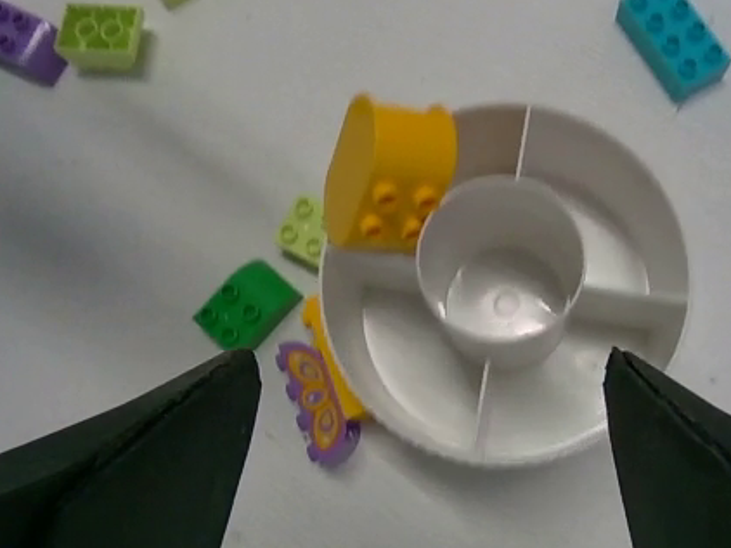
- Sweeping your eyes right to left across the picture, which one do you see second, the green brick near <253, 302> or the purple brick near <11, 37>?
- the purple brick
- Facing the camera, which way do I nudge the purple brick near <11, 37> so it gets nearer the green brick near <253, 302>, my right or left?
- left
